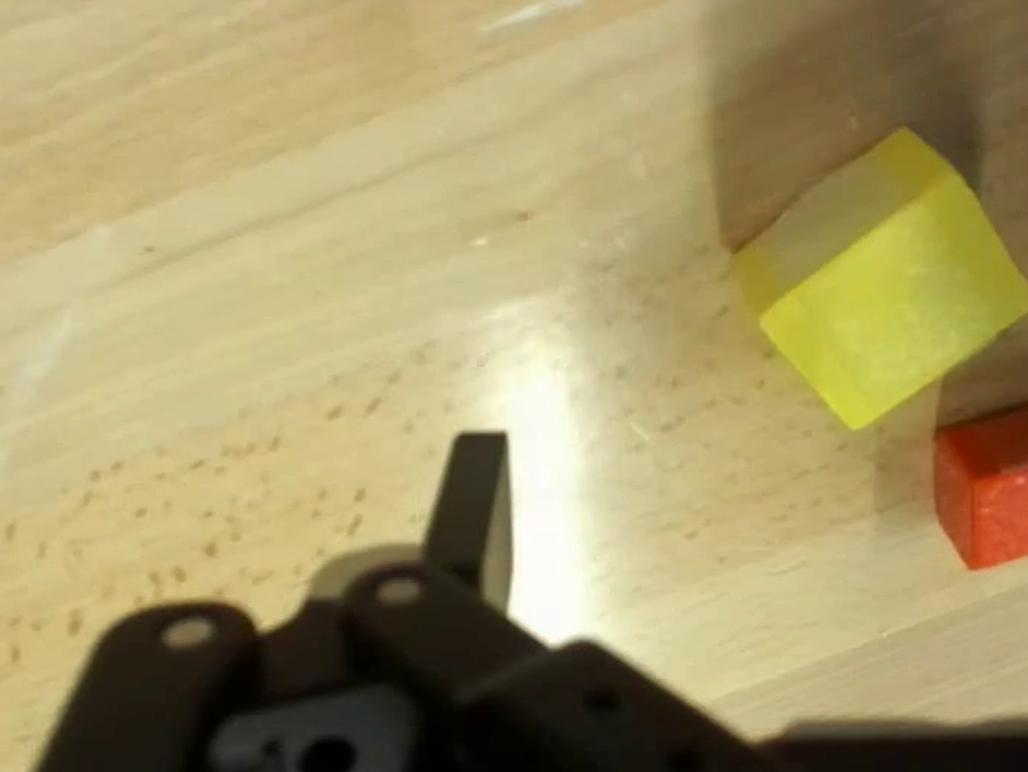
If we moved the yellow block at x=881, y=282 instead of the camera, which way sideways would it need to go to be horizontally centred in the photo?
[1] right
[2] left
[2]
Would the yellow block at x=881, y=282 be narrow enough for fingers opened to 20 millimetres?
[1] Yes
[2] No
[2]
